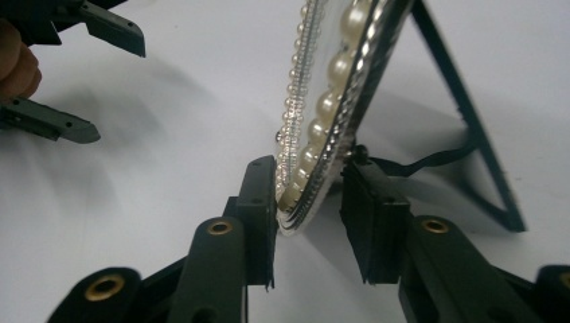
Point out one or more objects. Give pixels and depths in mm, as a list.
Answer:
- dark easel strut (469, 121): 172 mm

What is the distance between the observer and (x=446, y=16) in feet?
0.781

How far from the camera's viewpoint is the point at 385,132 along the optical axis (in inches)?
7.06

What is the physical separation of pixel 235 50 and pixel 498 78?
8.14 inches

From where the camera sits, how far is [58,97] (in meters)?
0.277

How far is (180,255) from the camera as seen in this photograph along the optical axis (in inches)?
6.12

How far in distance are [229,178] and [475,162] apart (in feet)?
0.456

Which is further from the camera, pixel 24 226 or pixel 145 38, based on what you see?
pixel 145 38

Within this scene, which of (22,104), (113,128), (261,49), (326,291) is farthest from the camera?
(261,49)

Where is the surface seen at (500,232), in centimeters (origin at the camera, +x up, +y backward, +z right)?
(-3.2, -13.2, 9.8)

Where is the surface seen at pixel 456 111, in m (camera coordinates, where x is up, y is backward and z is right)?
(0.031, -0.178, 0.106)

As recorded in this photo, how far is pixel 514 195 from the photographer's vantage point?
14.1 centimetres

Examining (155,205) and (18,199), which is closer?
(155,205)

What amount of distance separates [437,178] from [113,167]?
209 millimetres

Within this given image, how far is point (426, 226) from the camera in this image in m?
0.067

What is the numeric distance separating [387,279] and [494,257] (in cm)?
8.1

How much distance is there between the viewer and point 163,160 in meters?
0.201

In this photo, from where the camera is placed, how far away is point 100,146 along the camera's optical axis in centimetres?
22.3
